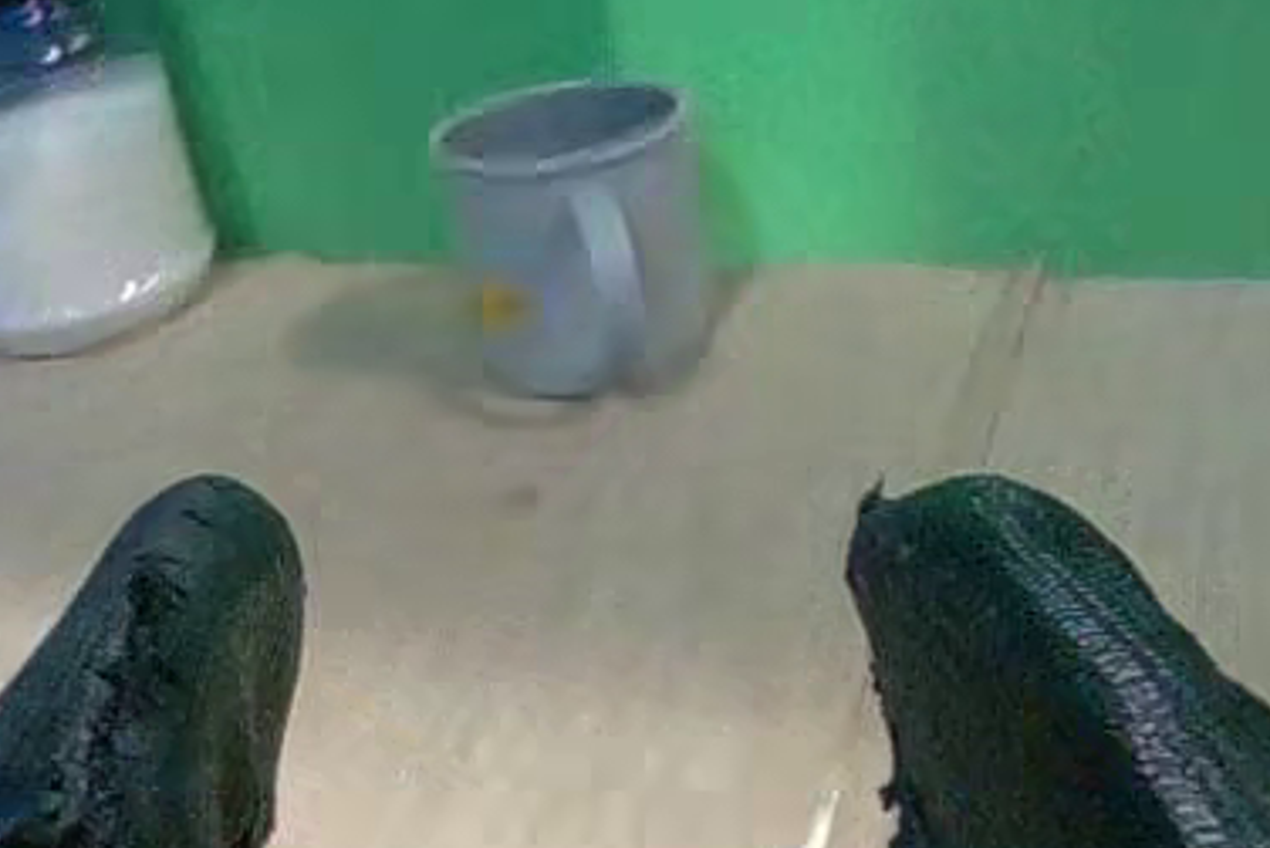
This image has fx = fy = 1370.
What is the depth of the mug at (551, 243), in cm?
43.3
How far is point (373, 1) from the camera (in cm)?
52.8
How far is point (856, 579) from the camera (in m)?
0.103
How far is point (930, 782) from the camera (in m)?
0.089
